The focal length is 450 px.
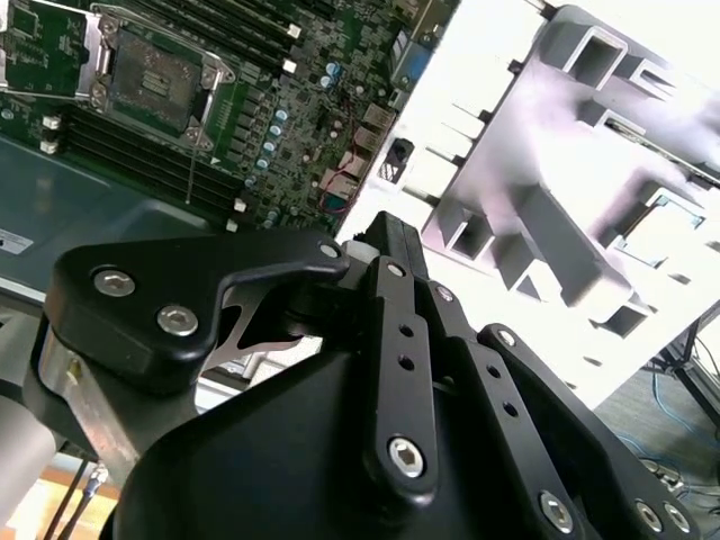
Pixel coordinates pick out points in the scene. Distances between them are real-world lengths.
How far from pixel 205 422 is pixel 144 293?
26mm

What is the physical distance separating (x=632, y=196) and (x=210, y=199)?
0.349m

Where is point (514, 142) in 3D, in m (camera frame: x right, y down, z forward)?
(0.123, -0.099, 0.349)

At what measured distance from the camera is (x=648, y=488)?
0.268 ft

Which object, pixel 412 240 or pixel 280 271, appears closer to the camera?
pixel 280 271

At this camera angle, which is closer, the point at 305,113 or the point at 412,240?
the point at 412,240

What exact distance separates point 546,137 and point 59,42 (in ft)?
1.192

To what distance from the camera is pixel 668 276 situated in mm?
417

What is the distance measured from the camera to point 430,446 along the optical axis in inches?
2.63

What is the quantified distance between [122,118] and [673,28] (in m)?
0.399

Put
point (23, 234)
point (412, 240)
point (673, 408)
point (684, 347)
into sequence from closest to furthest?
point (412, 240)
point (23, 234)
point (684, 347)
point (673, 408)

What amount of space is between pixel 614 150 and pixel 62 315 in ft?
1.268

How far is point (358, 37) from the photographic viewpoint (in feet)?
0.989

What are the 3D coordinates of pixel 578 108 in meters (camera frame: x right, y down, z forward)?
(0.166, -0.120, 0.334)

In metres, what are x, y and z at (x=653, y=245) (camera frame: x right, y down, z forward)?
(0.250, -0.019, 0.374)

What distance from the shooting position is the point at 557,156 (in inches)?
13.91

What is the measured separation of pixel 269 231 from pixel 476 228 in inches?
11.41

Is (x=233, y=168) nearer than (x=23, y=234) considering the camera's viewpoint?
No

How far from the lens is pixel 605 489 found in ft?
0.264

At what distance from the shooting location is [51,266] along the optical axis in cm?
26.8

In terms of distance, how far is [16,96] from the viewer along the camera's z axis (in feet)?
1.087

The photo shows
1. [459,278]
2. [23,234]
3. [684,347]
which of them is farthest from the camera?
[684,347]

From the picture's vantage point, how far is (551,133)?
34.4 centimetres
